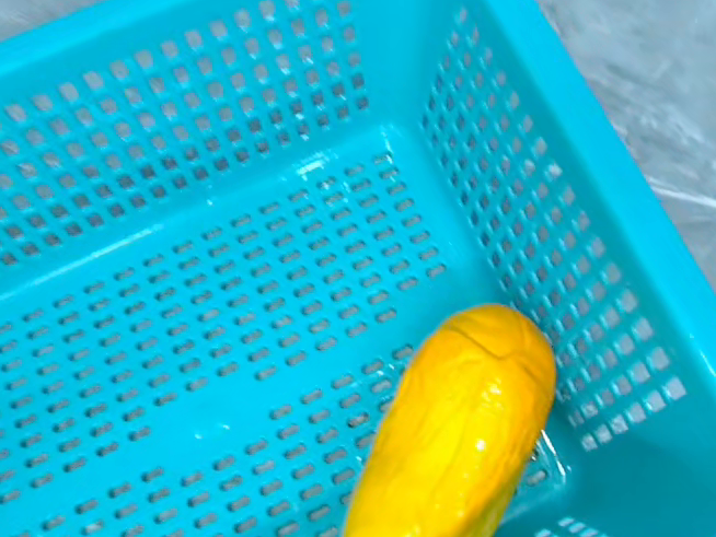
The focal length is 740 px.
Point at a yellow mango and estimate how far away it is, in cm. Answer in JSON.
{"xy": [461, 428], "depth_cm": 27.3}
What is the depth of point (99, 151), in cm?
31.8
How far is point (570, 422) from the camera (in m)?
0.315
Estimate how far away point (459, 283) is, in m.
0.349
